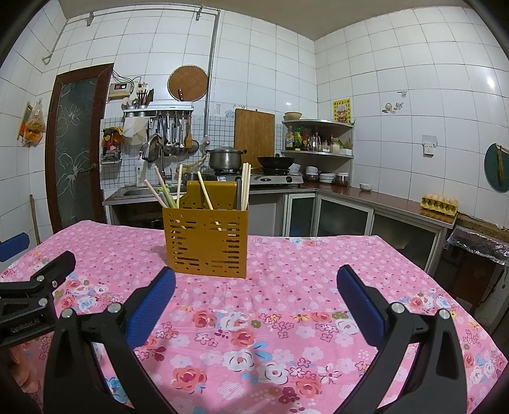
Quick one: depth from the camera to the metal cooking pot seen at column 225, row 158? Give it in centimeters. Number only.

135.6

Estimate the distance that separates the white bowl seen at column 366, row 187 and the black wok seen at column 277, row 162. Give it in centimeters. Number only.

86.2

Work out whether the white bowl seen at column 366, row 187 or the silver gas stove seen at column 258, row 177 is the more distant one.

white bowl

